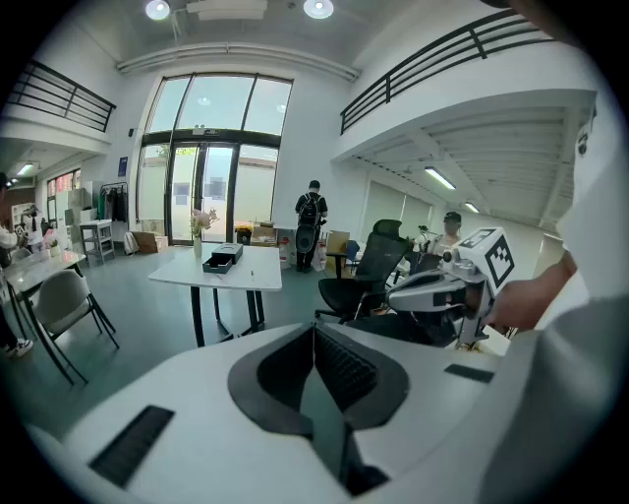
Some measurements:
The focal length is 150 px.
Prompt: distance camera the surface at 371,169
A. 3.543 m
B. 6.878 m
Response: A

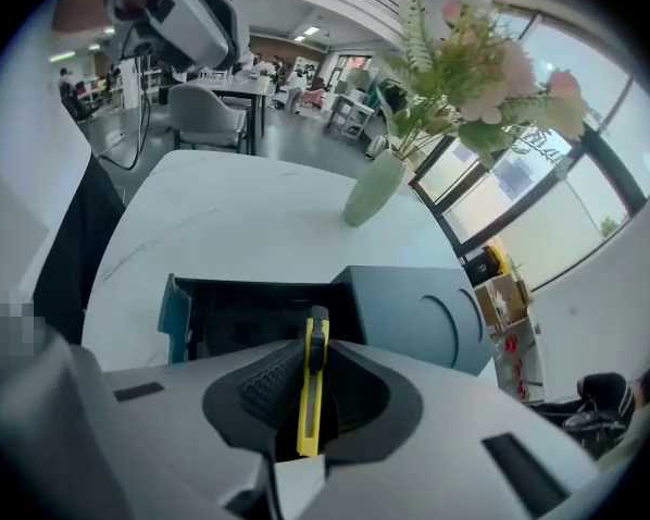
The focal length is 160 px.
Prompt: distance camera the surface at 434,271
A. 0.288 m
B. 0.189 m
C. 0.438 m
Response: B

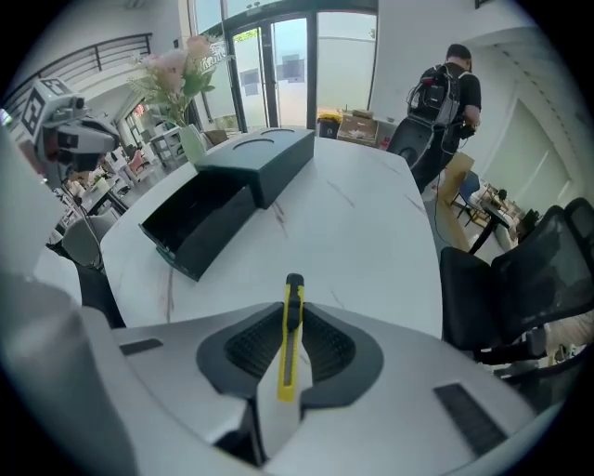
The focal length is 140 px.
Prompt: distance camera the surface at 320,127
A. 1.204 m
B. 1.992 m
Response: B

